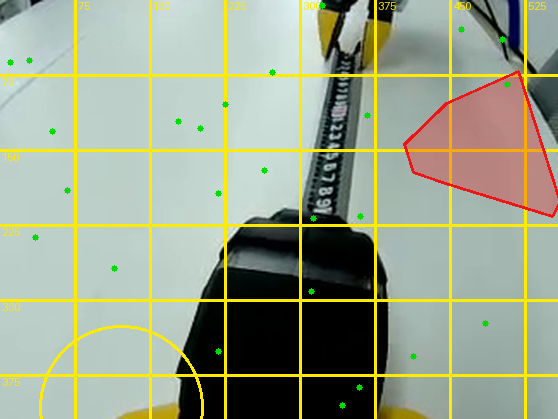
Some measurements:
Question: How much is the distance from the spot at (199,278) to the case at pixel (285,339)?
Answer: Roughly 114 millimeters in a straight line.

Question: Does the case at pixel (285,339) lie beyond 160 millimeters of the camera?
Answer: No

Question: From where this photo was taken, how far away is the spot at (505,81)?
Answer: Maybe 321 millimeters.

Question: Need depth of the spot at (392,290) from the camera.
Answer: It's 162 millimeters away.

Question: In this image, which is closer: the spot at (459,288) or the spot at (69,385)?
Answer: The spot at (69,385) is nearer.

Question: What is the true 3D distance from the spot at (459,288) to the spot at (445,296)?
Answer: Best guess: 10 millimeters.

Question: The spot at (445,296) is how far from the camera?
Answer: Roughly 159 millimeters.

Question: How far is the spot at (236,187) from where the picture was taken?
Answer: I'd say 211 millimeters.

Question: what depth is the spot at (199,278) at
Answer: About 169 millimeters.

